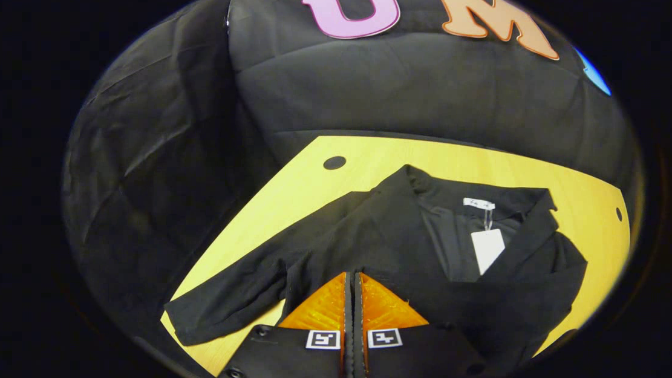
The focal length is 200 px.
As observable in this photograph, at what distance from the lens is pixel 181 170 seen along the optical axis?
54.7cm

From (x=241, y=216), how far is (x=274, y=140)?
2.041ft

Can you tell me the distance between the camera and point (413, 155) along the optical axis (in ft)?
1.256

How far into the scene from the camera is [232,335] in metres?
0.146

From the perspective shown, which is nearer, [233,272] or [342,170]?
[233,272]

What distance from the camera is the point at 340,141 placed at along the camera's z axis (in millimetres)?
496

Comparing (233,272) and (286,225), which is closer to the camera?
(233,272)

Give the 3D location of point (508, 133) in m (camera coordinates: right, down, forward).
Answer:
(0.460, -0.193, 0.370)

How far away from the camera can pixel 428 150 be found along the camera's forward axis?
0.389 meters

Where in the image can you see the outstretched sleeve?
(230,303)

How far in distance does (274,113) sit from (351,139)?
1.457 feet

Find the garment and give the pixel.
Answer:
(423, 263)

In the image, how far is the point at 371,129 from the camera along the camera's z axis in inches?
24.03

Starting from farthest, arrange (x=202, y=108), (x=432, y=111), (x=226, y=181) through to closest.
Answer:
1. (x=226, y=181)
2. (x=202, y=108)
3. (x=432, y=111)

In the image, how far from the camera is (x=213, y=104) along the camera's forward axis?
618 millimetres

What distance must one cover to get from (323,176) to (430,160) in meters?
0.213

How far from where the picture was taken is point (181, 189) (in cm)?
55.1

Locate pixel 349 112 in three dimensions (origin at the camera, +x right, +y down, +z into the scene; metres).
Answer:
(0.042, -0.284, 0.603)

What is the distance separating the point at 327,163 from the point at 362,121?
0.932 feet
